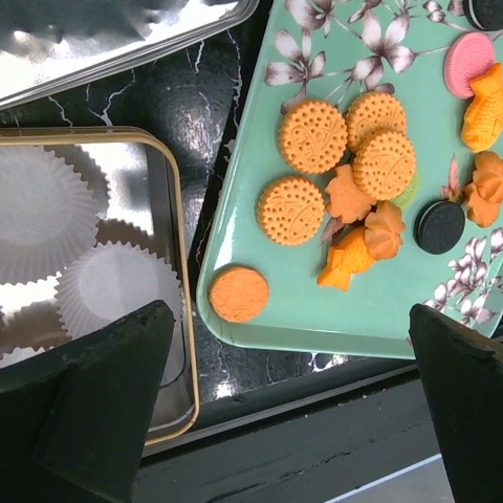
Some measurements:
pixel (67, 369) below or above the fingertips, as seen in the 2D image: below
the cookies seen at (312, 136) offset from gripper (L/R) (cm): 1.0 to the right
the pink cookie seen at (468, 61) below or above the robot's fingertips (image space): above
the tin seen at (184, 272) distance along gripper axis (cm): 5.4
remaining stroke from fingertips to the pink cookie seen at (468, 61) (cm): 22.2
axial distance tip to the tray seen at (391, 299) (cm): 12.3
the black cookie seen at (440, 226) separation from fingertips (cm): 22.7
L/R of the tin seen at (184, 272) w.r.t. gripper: left
